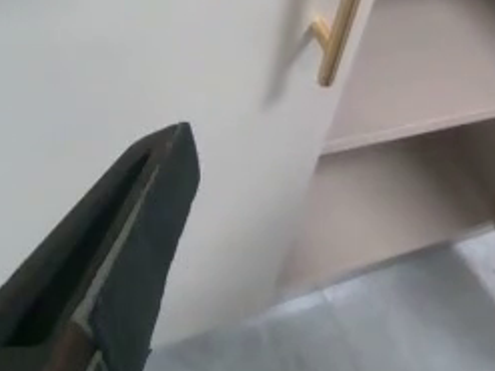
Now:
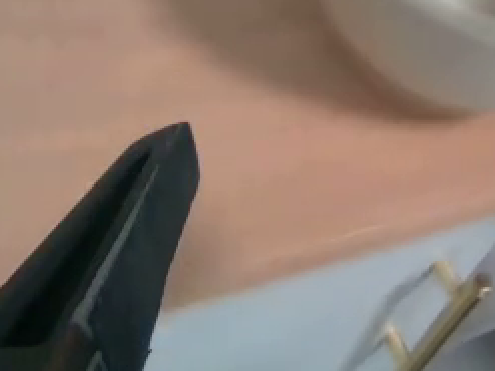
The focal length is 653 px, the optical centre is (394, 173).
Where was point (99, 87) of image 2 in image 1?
out of view
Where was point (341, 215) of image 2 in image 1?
out of view
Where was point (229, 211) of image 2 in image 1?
out of view
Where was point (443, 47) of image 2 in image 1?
out of view
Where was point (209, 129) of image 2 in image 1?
out of view
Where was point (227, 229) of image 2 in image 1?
out of view
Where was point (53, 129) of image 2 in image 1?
out of view
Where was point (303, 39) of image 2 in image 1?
out of view
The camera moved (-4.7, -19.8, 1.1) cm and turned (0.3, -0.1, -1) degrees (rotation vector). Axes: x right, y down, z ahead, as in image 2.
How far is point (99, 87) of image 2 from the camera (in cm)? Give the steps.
In image 1: out of view, so can't triangulate
Estimated depth ~ 21.3 cm
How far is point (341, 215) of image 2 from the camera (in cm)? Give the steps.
In image 1: out of view, so can't triangulate
Estimated depth ~ 21.1 cm
